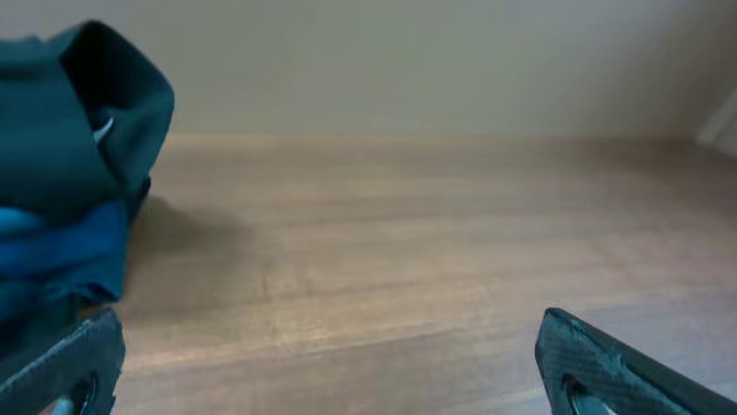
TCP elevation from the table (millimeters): 181
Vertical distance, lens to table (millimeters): 255
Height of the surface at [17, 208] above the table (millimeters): 100
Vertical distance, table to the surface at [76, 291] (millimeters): 34
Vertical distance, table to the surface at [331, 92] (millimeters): 66
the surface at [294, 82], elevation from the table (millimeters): 79
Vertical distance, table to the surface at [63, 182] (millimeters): 119
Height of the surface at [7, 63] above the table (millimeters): 166
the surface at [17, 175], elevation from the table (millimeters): 121
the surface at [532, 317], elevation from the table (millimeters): 0
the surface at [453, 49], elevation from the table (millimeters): 142
